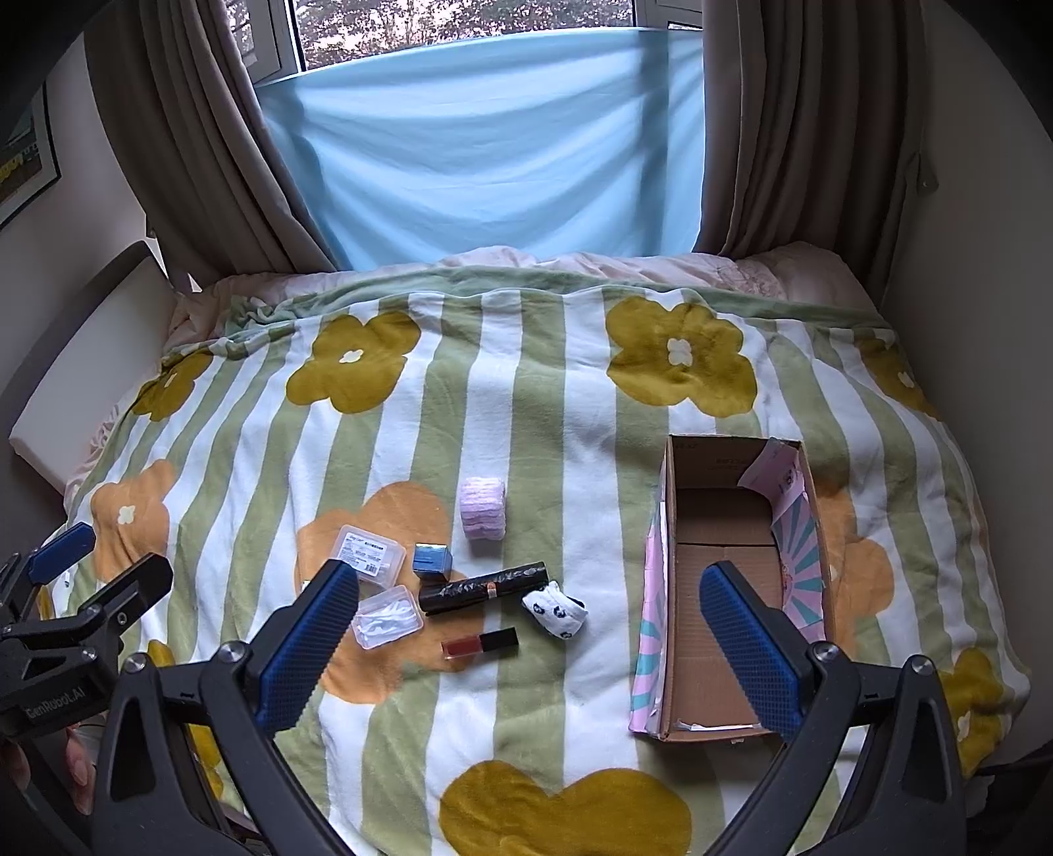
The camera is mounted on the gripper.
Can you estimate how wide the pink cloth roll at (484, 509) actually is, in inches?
Somewhere near 2.1 in.
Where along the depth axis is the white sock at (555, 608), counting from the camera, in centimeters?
I'd say 39.2 cm.
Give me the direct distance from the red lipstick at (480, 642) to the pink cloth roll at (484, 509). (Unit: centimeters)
My estimate is 15.2 cm.
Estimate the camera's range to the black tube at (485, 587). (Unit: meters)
It's about 0.419 m away.
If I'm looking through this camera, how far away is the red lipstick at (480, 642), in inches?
I'd estimate 15.5 in.
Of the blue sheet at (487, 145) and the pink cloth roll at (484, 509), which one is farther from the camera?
The blue sheet lies farther out.
